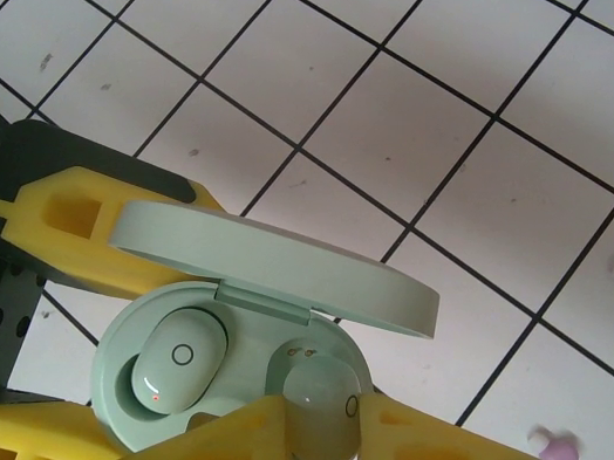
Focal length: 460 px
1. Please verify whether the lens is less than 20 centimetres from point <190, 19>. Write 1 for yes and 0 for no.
0
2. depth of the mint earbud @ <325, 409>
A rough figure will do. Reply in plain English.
By my estimate, the mint earbud @ <325, 409> is 9 centimetres from the camera.
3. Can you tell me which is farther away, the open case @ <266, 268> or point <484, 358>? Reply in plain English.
In this photo, of the open case @ <266, 268> and point <484, 358>, the more distant one is point <484, 358>.
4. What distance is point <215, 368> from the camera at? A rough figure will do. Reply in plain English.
Relative to the camera, point <215, 368> sits at a depth of 9 centimetres.
